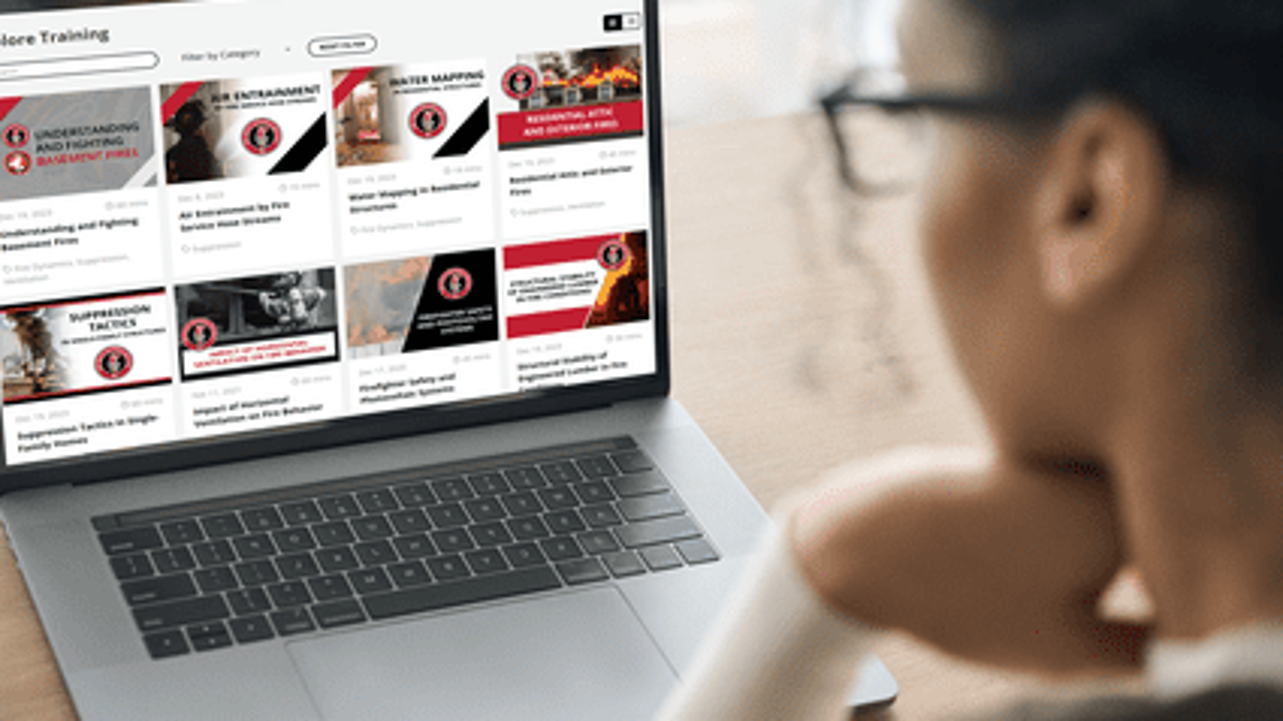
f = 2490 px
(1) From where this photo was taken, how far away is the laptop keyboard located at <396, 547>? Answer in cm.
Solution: 116.5 cm.
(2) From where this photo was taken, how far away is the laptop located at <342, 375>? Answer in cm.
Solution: 126.0 cm.
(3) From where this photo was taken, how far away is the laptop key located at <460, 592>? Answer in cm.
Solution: 113.2 cm.
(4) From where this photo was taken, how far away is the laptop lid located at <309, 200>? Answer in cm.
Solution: 125.5 cm.
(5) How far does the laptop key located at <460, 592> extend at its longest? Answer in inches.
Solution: 3.5 in.
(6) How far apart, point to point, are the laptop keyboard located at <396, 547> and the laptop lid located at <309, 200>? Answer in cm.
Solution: 18.9 cm.
